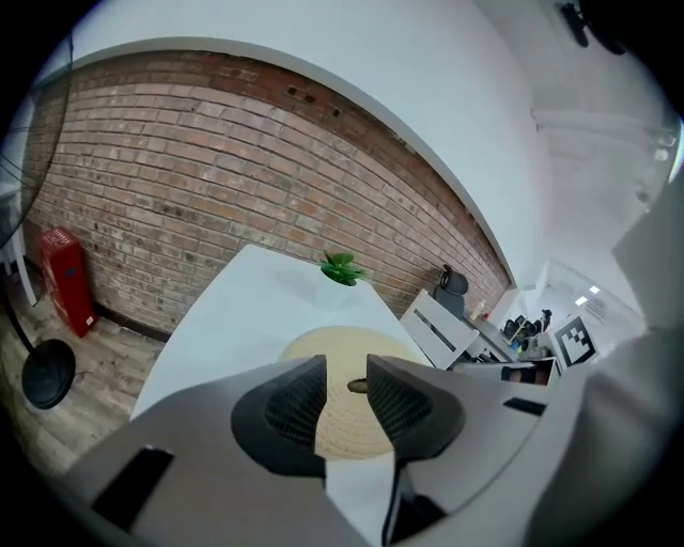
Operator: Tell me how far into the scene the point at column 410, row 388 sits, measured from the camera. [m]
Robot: 0.066 m
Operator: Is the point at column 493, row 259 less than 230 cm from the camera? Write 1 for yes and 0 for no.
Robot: 1
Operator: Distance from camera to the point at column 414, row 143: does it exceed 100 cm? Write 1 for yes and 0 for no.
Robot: 0
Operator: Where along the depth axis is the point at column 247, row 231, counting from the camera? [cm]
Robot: 59.0 cm
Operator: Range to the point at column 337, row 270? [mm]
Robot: 407 mm
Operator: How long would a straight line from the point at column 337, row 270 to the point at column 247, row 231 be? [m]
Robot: 0.453 m
